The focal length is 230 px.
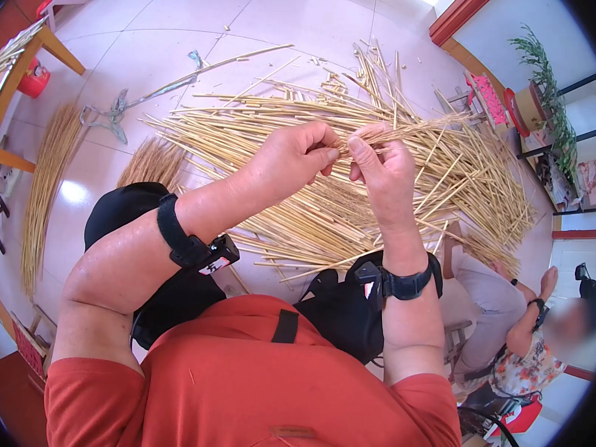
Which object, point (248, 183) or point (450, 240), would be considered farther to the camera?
point (450, 240)

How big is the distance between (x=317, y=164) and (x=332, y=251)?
0.50 metres

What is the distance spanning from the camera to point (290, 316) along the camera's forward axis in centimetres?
35.6

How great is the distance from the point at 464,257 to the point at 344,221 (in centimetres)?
43.6

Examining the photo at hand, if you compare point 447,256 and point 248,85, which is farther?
point 447,256

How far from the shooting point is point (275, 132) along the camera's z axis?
0.21 metres

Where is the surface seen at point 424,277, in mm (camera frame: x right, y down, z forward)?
(162, 70, 256)

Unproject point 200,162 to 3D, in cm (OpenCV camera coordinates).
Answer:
(-29.4, -18.3, 63.2)

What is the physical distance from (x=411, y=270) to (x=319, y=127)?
7.68 inches

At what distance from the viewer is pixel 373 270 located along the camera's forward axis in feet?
0.92

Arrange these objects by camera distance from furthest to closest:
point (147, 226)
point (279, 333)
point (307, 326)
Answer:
point (307, 326), point (279, 333), point (147, 226)

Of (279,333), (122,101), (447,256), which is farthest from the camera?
(447,256)

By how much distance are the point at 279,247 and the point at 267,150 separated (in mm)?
473

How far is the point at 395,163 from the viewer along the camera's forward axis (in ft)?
0.70

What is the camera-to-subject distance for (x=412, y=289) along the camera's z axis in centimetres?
25.9

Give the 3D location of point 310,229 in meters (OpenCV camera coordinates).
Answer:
(0.037, 0.019, 0.674)

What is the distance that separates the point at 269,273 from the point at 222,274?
143 millimetres

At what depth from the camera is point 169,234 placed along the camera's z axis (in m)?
0.19

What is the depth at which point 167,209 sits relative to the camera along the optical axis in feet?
0.63

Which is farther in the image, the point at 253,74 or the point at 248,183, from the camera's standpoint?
the point at 253,74

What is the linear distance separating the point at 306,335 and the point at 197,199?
25.9 cm

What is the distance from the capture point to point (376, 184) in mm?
217

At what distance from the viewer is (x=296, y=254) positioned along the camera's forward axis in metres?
0.66
